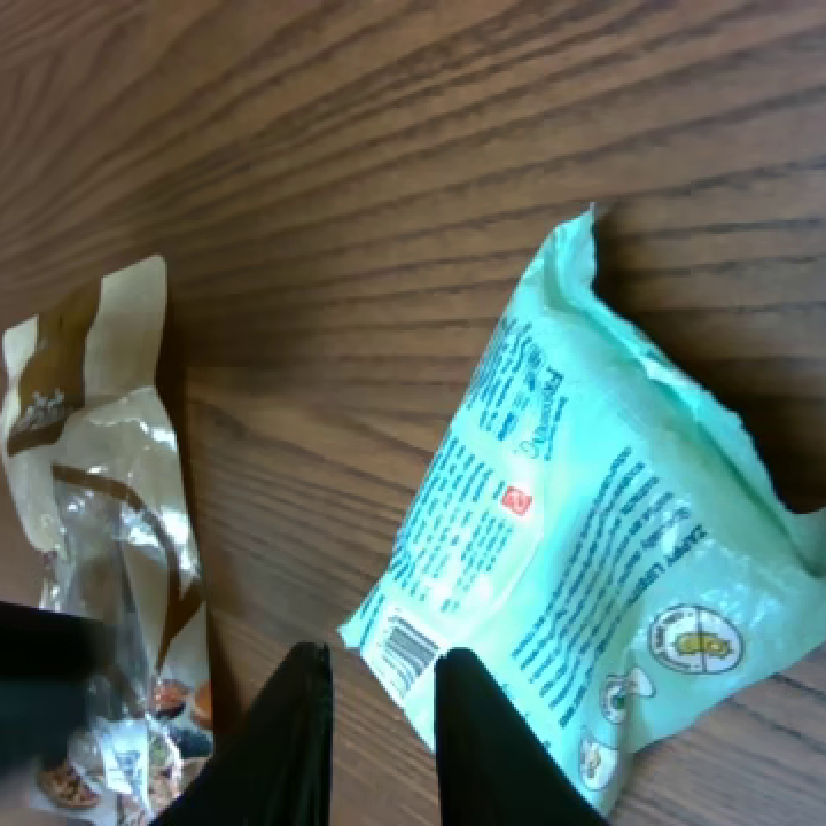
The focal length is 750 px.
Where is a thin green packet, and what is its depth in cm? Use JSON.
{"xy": [609, 560], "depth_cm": 12.1}
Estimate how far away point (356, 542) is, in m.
0.206
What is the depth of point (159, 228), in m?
0.247
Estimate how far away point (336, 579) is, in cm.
21.5
